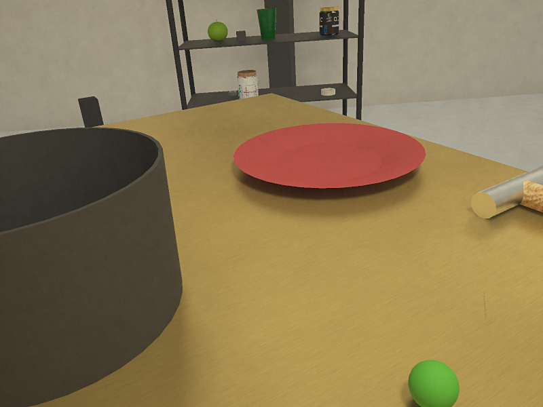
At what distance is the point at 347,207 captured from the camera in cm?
47.1

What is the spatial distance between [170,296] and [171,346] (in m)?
0.036

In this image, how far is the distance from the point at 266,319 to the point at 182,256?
119 millimetres

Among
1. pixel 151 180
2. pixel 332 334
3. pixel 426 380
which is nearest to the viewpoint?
pixel 426 380

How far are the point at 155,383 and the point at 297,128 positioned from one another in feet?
1.576

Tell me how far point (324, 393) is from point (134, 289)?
13.2 centimetres

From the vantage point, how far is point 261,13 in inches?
68.52

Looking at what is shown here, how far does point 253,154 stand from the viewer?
60.2 centimetres

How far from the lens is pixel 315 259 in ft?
1.270

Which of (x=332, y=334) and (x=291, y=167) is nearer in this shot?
(x=332, y=334)

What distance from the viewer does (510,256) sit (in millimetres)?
373

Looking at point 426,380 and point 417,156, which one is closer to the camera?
point 426,380

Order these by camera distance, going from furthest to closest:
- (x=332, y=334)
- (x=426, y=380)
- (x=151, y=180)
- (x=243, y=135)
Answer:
(x=243, y=135) > (x=332, y=334) > (x=151, y=180) > (x=426, y=380)

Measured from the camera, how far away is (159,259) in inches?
11.84

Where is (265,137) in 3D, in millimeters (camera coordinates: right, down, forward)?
(-9, -97, 655)

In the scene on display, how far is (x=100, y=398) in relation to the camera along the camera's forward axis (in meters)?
0.267

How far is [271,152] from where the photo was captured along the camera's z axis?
24.40 inches

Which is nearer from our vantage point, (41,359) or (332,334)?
(41,359)

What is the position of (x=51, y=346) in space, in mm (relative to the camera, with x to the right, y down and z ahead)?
(-125, 82, 253)

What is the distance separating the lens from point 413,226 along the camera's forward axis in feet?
1.401

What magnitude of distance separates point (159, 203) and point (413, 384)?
18.9cm

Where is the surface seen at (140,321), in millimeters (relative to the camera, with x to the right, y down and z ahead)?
(-86, 77, 292)

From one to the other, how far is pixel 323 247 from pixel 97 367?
210 mm
